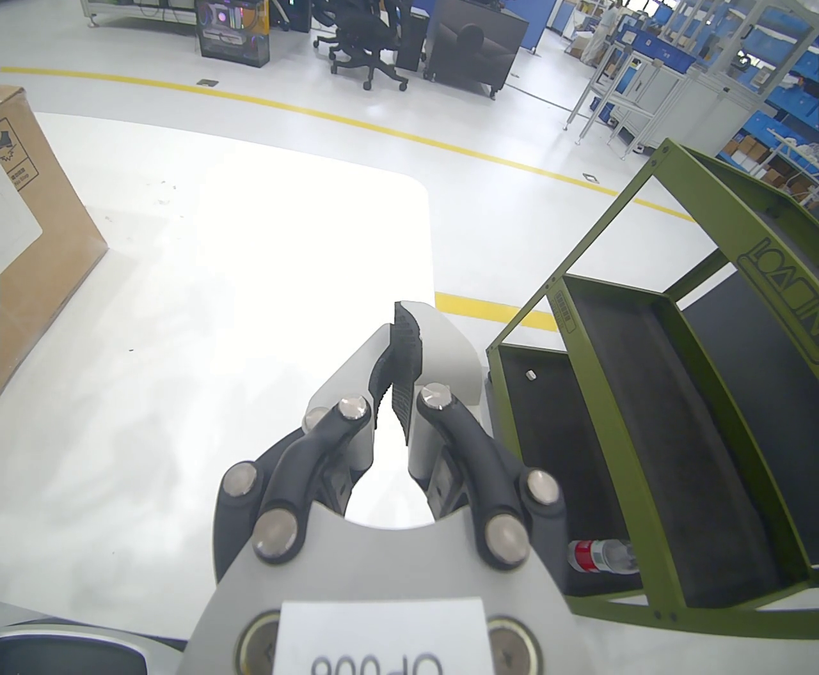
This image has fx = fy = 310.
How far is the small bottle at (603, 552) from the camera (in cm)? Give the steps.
Actual size ≈ 6.5 cm
Edges: (603, 540), (603, 573)
Size in the image = 573 - 540 = 33 px
Distance = focal length · actual size / size in the image = 310 · 6.5 / 33 = 61.1 cm
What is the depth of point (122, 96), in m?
1.647
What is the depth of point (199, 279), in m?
0.338
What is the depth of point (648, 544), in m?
0.426
